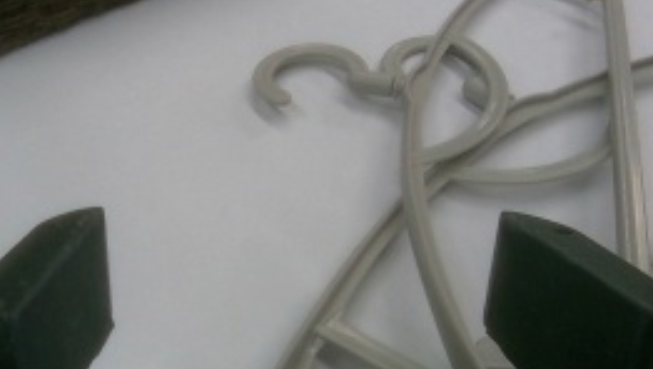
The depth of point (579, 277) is 8.6 cm.
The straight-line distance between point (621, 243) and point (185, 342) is 18.6 cm.
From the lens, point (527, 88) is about 32.3 cm away.
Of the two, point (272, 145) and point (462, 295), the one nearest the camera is point (462, 295).
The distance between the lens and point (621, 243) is 24.5 cm.
